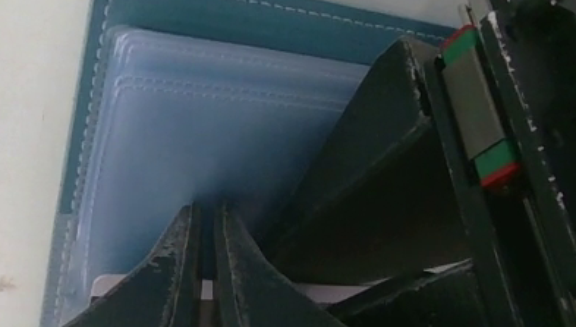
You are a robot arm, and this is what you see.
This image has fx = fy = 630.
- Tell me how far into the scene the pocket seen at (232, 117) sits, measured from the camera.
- 5.8 in.
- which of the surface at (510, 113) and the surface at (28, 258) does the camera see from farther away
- The surface at (28, 258).
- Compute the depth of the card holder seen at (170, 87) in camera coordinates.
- 5.5 in.
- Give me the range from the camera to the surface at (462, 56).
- 4.5 in.
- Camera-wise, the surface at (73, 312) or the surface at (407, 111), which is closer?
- The surface at (407, 111).
